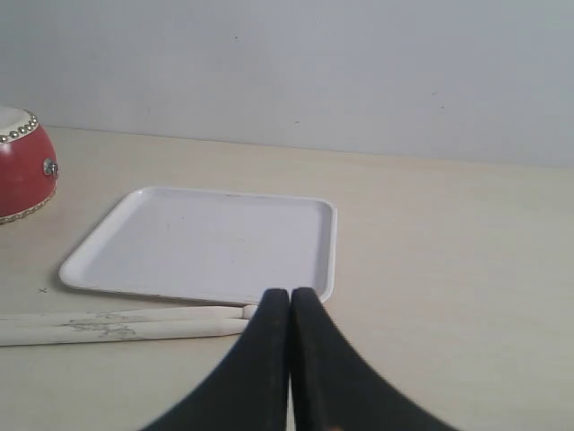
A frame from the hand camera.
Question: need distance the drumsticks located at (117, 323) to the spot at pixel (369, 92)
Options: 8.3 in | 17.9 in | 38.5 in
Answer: 17.9 in

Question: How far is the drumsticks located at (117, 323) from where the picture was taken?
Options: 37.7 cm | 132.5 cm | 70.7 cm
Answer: 37.7 cm

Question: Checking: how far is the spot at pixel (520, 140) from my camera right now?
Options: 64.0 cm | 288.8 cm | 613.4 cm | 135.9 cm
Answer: 64.0 cm

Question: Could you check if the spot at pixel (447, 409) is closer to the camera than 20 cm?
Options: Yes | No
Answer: No

